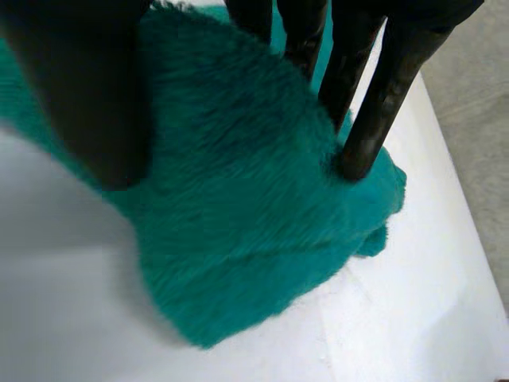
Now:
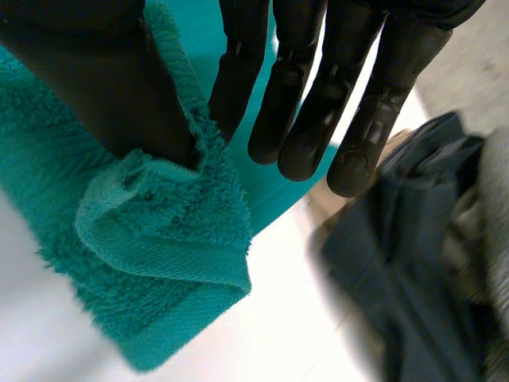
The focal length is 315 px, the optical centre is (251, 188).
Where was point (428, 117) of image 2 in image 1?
out of view
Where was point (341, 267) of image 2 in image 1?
out of view
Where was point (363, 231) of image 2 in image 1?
out of view
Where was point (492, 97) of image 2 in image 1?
out of view
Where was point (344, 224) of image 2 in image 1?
out of view
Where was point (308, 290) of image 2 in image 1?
out of view
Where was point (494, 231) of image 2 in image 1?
out of view
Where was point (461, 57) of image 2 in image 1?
out of view
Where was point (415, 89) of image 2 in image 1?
[505, 310]
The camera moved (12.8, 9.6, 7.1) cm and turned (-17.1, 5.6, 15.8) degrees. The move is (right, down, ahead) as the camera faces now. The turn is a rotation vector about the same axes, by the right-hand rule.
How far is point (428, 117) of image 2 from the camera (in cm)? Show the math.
Match in image 1: out of view, so can't triangulate
Depth ≈ 57.0 cm
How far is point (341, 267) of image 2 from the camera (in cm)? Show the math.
Match in image 1: out of view, so can't triangulate
Depth ≈ 21.3 cm
